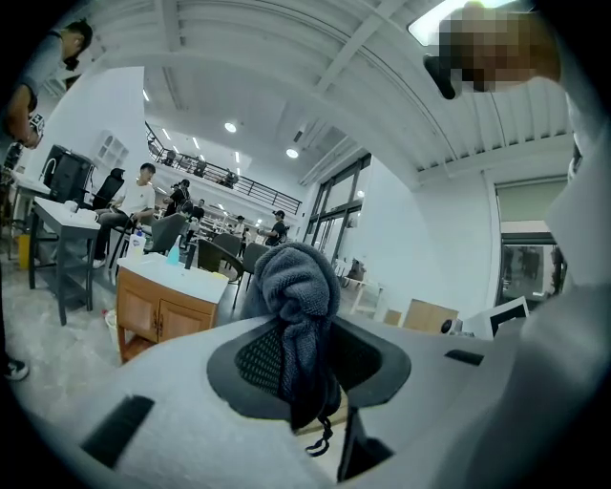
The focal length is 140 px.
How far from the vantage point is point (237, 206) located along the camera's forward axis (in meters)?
5.623

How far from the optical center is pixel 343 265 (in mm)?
2004

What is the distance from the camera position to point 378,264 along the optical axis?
2.299 metres

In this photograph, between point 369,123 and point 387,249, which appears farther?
point 387,249

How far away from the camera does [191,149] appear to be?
4.473m

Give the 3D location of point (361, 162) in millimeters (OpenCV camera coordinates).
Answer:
(1788, -2519, 4121)

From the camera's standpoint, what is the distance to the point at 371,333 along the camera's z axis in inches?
2.69

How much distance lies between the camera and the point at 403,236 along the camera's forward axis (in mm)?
2019

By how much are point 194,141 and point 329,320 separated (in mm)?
7273

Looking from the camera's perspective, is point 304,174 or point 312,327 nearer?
point 312,327

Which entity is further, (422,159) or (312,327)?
(422,159)

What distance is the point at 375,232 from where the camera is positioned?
8.447 feet

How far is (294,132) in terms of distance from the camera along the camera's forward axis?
164.35 inches

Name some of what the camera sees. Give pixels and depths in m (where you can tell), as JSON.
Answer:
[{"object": "dark blue-grey cloth", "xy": [297, 290], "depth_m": 0.086}, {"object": "wooden cabinet", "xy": [158, 314]}]

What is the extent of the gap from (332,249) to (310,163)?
3.979 metres

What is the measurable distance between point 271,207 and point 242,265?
17.246ft

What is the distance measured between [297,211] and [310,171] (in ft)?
6.162

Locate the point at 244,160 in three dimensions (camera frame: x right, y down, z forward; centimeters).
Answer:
(-264.1, -351.6, 555.3)
